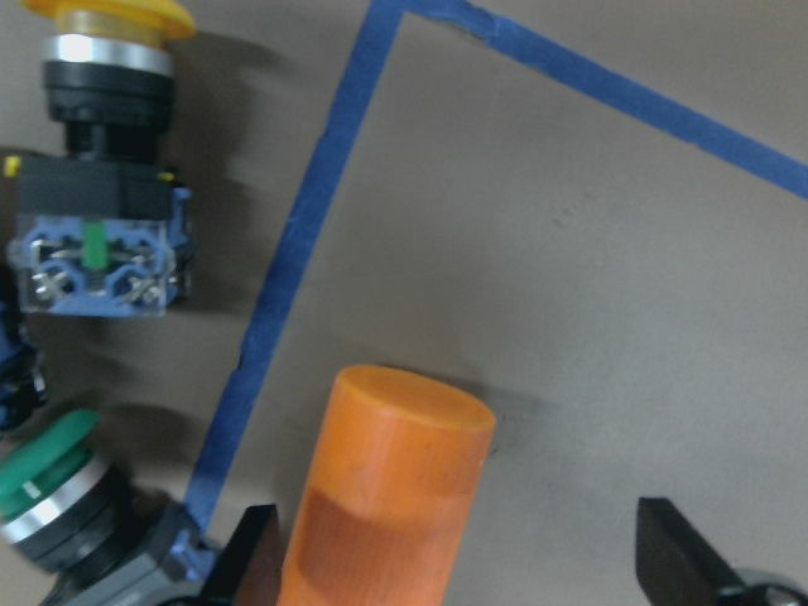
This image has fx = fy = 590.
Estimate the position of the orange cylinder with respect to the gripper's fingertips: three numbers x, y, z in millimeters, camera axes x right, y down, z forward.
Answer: -18, -12, -13
